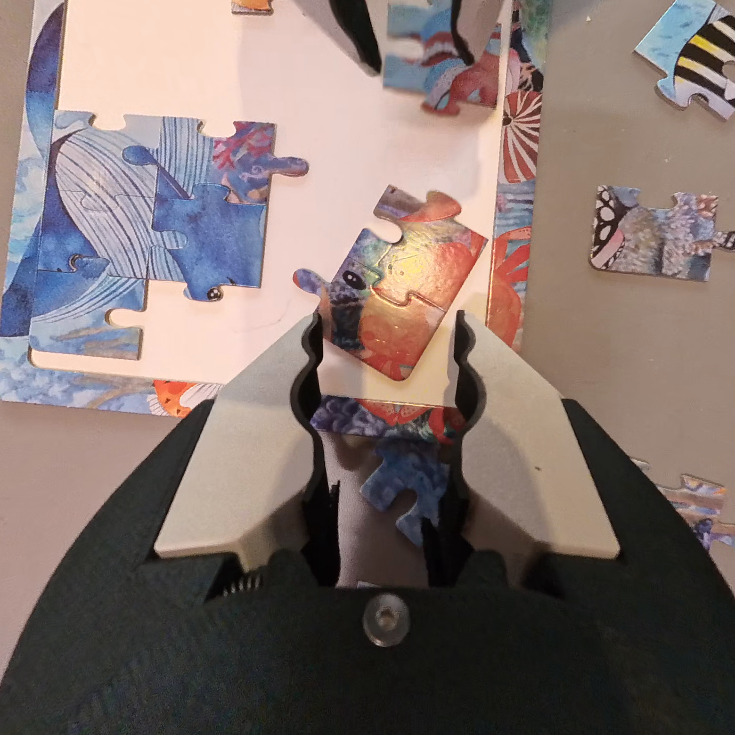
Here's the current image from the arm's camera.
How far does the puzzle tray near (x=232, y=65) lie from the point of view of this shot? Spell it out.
one hundred fifty-nine millimetres
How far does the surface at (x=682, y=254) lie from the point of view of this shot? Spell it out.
one hundred forty-two millimetres
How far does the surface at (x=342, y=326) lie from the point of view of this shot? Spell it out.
one hundred fifty-six millimetres
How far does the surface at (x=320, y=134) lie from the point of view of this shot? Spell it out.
one hundred fifty-six millimetres
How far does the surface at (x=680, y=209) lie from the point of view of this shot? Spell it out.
one hundred forty-two millimetres
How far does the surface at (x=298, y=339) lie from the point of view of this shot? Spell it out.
one hundred fifteen millimetres
